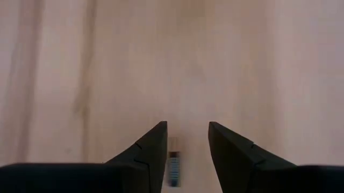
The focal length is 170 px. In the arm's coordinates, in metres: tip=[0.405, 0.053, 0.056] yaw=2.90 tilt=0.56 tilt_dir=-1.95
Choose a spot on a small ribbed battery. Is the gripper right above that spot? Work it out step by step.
Small ribbed battery: at (174, 166)
Spot straight below the gripper: (178, 128)
Gap right in the picture: about -0.005 m
Gap up in the picture: about -0.035 m
Picture right, in the arm's axes = (cos(yaw), sin(yaw)) = (cos(2.90), sin(2.90)) = (-0.971, 0.239)
Picture up, in the arm's axes = (-sin(yaw), cos(yaw)) = (-0.239, -0.971)
Move = gap right * picture right + gap up * picture up = -0.005 * (-0.971, 0.239) + (-0.035) * (-0.239, -0.971) = (0.013, 0.033) m
Goal = tip + move = (0.405, 0.053) + (0.013, 0.033) = (0.418, 0.086) m
Distance to move = sqrt(0.013^2 + 0.033^2) = 0.035 m
Lined up (within 0.02 m)? 0.035 >= 0.02, so no
